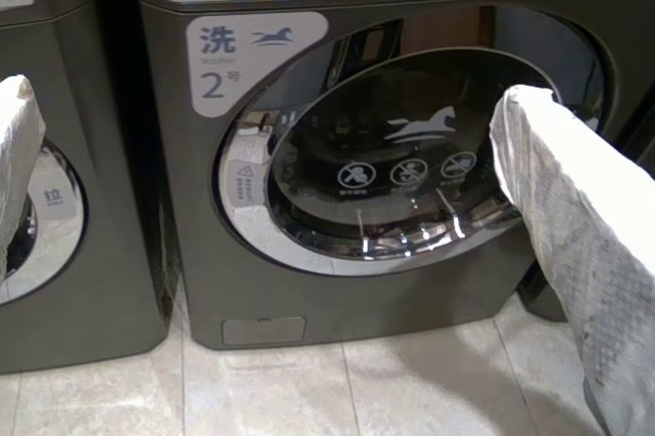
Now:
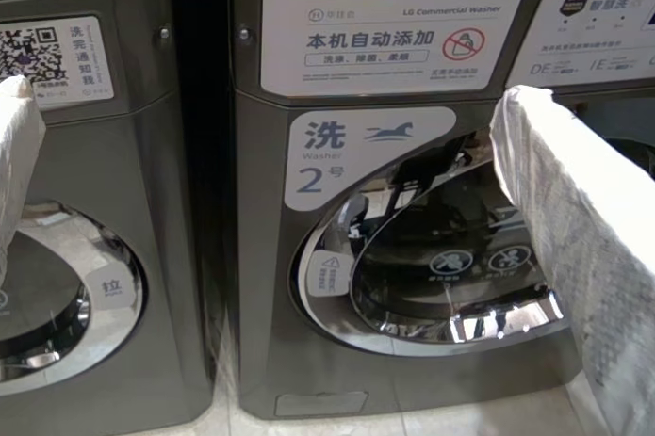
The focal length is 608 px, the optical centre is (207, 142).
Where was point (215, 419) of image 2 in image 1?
[169, 350]
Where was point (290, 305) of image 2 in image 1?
[218, 219]
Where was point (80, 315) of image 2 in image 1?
[29, 230]
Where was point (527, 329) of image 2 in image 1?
[432, 248]
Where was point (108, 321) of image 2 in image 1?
[54, 233]
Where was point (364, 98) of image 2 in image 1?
[245, 4]
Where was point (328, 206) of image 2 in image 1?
[232, 112]
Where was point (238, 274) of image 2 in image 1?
[170, 190]
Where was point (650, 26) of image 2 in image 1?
out of view
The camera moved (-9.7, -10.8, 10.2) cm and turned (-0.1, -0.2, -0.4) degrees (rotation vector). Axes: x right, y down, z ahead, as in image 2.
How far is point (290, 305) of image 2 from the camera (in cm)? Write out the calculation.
Match in image 1: (218, 219)
Lens distortion: small
With the camera's turn undone = (218, 219) rotated by (0.1, 0.2, 0.4) degrees = (220, 218)
Shift in y = 218 − 305 = -87 px
Pixels from centre = 218 − 142 = 76 px
Depth = (focal length × move down − pixels from centre × move ahead) ÷ shift = (608 × (-10.8) − 76 × 10.2) ÷ (-87) = (-6566.4 − 775.2) ÷ (-87) = -7341.6 ÷ (-87) = 84.4 cm
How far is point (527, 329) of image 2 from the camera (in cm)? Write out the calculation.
Match in image 1: (432, 248)
Lens distortion: small
With the camera's turn undone = (432, 248) rotated by (0.1, 0.2, 0.4) degrees = (434, 249)
Shift in x = 434 − 527 = -93 px
Pixels from centre = 434 − 207 = 227 px
Depth = (focal length × move right − pixels from centre × move ahead) ÷ shift = (608 × (-9.7) − 227 × 10.2) ÷ (-93) = (-5897.6 − 2315.4) ÷ (-93) = -8213 ÷ (-93) = 88.3 cm
